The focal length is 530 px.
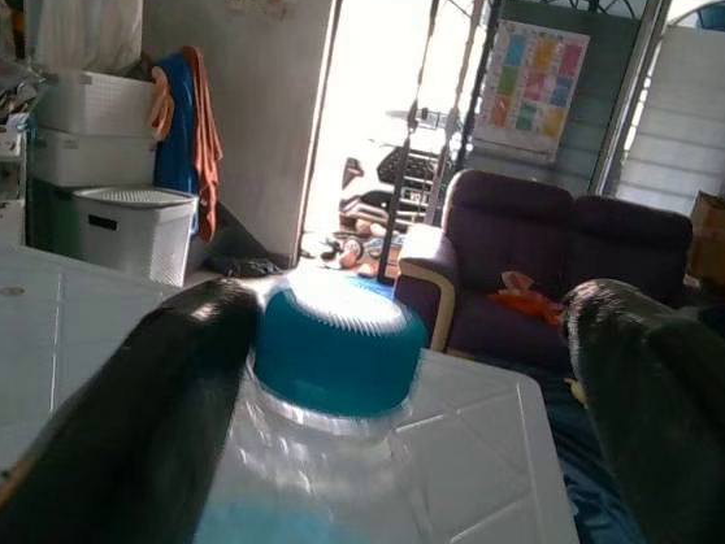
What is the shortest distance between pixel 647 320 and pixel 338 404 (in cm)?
5.3

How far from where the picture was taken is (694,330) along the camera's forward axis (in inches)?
2.78

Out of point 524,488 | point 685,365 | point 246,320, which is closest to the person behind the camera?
point 685,365

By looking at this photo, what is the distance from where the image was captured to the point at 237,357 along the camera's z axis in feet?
0.284

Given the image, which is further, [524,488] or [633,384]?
[524,488]

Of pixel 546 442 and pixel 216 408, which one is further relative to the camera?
pixel 546 442

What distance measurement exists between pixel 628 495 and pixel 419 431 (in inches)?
14.82

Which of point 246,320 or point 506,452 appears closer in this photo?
point 246,320

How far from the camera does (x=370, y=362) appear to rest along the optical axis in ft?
0.322

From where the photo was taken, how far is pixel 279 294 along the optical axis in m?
0.111

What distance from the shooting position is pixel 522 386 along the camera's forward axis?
1.904ft

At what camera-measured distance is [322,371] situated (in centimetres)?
9.7

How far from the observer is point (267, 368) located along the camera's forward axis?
0.098 m

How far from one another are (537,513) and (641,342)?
35.4 centimetres

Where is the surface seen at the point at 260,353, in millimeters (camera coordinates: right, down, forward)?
(-18, 15, 96)

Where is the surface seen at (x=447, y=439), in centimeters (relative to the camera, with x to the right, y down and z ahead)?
(7.2, 14.1, 44.3)

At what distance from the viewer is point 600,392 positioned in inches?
3.40

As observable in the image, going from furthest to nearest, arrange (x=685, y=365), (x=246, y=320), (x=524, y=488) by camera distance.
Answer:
(x=524, y=488)
(x=246, y=320)
(x=685, y=365)

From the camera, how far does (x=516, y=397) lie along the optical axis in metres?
0.548

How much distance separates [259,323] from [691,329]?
6.8 centimetres

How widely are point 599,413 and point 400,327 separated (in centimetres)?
3.9

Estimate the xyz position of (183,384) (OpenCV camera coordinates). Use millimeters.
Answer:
(-23, 14, 67)

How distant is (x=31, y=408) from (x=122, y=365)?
1.248ft
